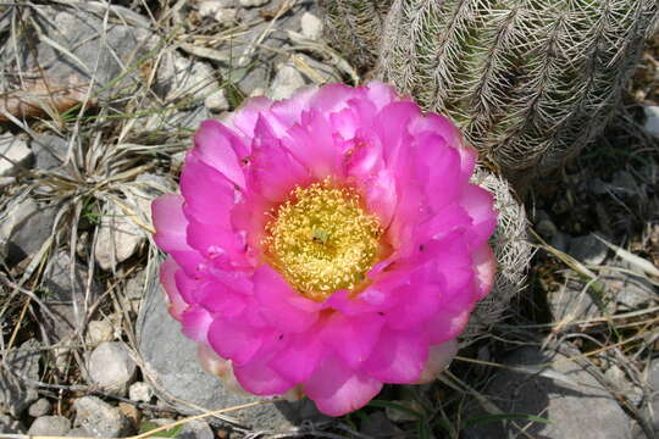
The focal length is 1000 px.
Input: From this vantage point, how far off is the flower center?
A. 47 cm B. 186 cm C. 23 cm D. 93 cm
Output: C
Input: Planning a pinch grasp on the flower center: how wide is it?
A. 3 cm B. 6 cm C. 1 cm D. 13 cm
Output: A
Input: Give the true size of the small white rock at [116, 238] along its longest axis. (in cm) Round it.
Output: 2 cm.
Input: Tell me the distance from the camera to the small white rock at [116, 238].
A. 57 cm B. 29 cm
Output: B
